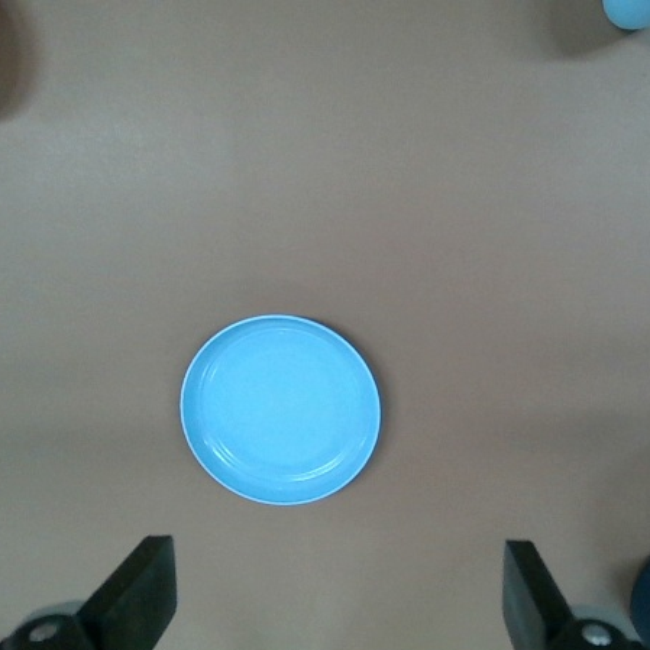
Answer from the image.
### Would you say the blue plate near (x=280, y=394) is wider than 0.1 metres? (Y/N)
Y

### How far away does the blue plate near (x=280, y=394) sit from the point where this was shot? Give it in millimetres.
569 millimetres

